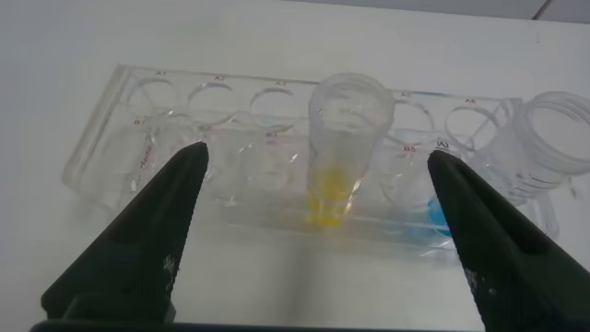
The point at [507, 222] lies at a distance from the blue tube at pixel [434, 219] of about 10.7 cm.
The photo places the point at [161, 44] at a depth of 29.0 cm.
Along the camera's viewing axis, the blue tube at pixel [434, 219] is 18.3 cm out.
